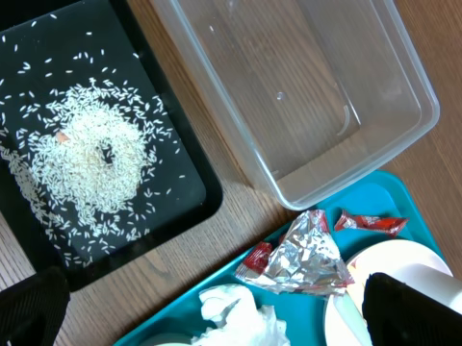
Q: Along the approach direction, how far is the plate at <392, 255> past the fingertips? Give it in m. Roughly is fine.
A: 0.22
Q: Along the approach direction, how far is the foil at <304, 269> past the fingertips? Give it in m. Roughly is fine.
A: 0.18
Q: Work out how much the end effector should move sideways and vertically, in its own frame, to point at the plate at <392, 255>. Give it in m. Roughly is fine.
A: right 0.21, down 0.18
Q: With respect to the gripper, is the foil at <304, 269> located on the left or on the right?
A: right
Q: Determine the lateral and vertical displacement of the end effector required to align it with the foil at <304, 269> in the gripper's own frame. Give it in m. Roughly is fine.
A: right 0.09, down 0.16
